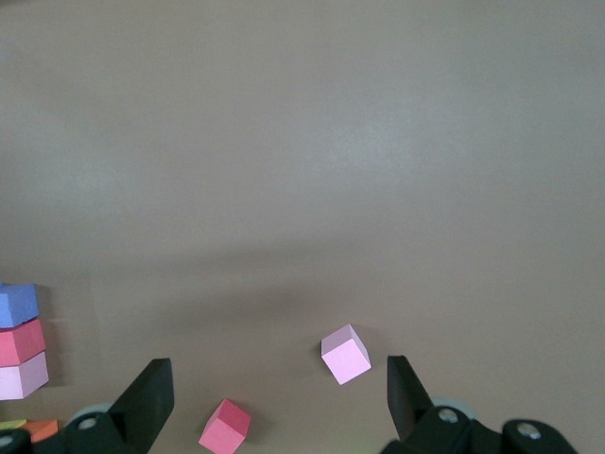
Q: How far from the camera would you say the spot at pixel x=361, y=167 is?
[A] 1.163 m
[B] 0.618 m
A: B
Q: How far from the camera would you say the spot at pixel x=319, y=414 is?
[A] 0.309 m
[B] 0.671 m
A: B
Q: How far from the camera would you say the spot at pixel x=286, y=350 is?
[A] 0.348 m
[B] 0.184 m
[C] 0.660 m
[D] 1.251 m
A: C
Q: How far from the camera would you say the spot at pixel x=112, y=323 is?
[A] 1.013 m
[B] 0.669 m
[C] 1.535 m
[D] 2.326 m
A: B
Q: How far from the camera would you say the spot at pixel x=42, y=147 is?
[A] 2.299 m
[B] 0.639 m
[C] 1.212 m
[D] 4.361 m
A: B
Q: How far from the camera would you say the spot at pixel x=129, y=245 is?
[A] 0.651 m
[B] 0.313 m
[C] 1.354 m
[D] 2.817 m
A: A
